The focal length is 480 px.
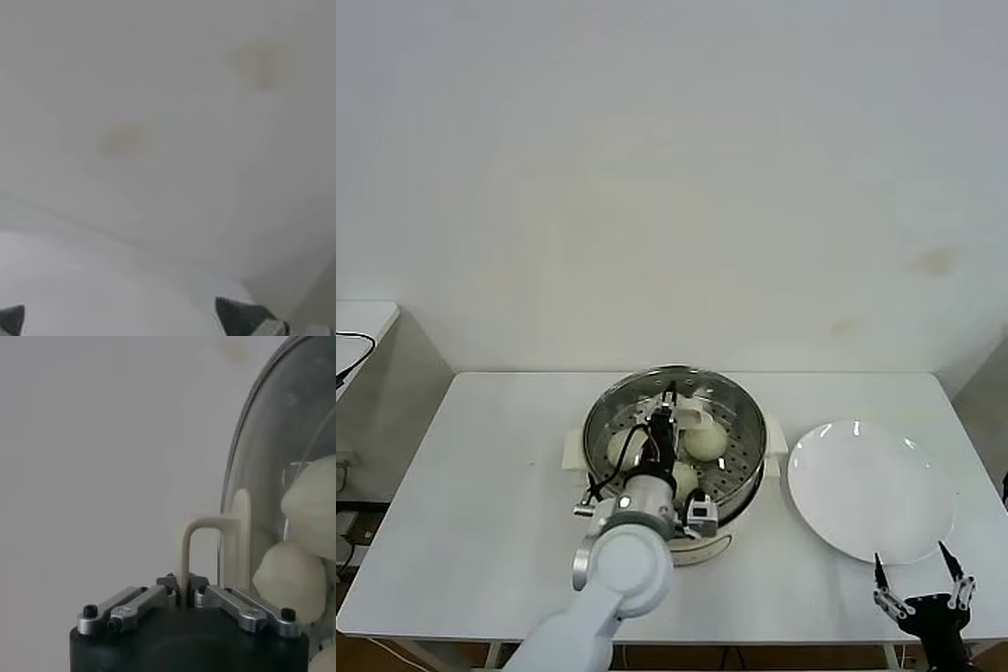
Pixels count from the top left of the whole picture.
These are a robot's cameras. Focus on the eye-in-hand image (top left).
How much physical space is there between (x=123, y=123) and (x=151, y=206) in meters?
0.13

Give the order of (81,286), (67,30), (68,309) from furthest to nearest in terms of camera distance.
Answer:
(67,30) → (81,286) → (68,309)

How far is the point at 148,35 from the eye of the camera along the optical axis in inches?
27.29

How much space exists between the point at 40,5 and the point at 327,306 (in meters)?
0.65

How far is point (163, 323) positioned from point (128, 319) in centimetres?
4.1

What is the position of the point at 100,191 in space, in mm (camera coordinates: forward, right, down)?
(720, -104, 37)

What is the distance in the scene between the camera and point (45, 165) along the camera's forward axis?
701mm

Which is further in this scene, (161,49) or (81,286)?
(161,49)

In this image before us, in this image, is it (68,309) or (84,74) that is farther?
(84,74)

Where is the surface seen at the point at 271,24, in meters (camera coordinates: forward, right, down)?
(0.714, 0.142, -0.201)

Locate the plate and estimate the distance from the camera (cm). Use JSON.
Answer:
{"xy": [70, 281], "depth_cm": 49.7}

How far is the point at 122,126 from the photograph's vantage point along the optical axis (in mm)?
709

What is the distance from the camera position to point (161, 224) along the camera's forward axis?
0.74m

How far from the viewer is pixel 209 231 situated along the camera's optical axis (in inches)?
29.78

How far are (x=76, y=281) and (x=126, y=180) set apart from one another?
0.24 meters

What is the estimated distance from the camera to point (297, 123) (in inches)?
29.34

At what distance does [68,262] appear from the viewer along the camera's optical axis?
52.8 centimetres

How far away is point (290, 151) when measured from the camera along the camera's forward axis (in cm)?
75.2
